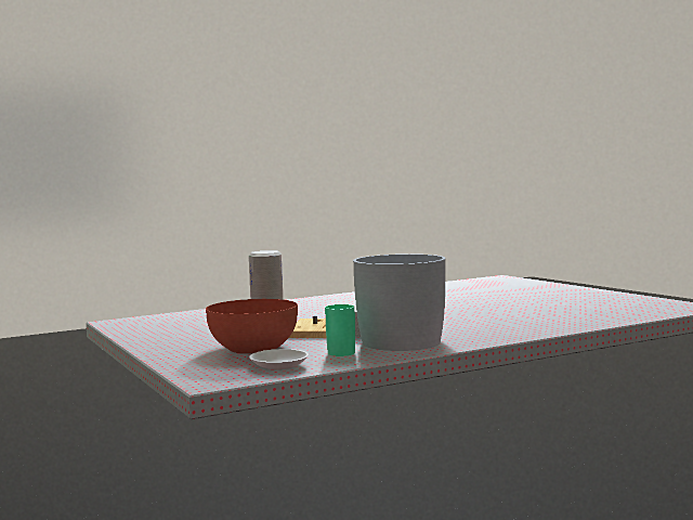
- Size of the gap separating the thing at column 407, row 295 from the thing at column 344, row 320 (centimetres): 2.1
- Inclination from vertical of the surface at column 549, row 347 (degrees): 0
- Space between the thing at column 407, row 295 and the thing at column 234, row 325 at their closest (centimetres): 8.6
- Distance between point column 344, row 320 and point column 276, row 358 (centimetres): 10.9
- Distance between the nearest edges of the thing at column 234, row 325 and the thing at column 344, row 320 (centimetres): 4.9
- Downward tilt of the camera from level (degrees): 6
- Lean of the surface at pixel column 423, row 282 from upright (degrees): 1
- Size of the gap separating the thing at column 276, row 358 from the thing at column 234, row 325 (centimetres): 2.8
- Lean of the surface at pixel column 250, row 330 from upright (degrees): 14
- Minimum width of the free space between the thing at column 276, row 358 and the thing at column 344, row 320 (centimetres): 4.9
